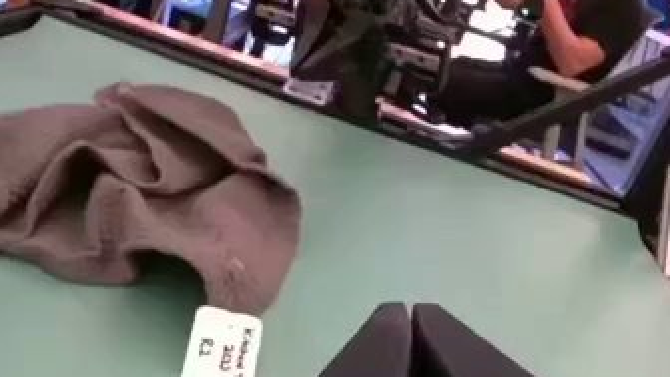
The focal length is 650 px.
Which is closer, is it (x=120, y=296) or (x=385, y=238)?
(x=120, y=296)

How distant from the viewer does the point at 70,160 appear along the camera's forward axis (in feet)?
1.193

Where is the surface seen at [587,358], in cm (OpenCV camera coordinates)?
(17.7, 11.9, 44.3)

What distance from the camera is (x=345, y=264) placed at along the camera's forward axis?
1.490ft

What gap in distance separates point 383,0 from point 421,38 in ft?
0.157

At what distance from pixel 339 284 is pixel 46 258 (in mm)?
179

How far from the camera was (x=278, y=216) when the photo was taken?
1.314 feet

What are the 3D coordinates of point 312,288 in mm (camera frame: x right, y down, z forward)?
(-15, 64, 412)

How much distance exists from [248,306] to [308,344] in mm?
42

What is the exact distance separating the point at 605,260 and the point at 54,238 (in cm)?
49.1

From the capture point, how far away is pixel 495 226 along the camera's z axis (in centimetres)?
60.5

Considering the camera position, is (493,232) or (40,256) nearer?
(40,256)

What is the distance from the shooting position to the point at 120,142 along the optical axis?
40.4 cm

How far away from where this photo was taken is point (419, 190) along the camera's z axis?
622 mm

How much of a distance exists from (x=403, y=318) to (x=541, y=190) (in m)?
0.686

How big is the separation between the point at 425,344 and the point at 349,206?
45.2 centimetres

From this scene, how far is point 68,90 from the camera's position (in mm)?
540

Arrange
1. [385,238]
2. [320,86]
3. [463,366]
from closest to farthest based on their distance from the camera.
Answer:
[463,366]
[385,238]
[320,86]

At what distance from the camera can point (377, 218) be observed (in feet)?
1.759

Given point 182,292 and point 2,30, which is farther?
point 2,30

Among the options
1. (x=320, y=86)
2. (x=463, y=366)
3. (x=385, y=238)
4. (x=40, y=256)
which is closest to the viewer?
(x=463, y=366)

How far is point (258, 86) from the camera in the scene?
0.722 meters

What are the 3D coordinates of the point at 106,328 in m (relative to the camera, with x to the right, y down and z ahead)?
(-0.114, 0.070, 0.322)
